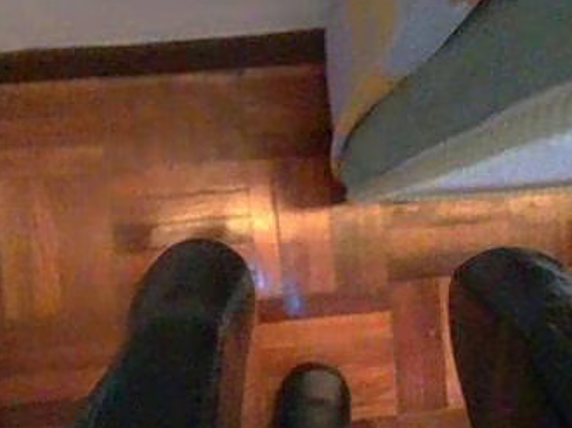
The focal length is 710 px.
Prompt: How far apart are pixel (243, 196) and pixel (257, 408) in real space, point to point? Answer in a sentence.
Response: They're about 0.199 metres apart.

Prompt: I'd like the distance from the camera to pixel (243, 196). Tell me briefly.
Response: Close to 0.654 metres.

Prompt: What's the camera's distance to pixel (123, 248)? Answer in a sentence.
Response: That's 0.649 metres.

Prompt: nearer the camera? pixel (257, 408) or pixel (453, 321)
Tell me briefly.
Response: Looks like pixel (453, 321).

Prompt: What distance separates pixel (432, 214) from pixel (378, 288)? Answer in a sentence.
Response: I'd say 0.088 metres.

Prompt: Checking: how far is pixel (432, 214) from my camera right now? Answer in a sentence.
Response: It's 0.664 metres away.

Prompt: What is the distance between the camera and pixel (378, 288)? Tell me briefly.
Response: Estimated at 0.658 metres.

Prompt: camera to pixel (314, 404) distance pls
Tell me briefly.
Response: 0.622 metres from the camera.

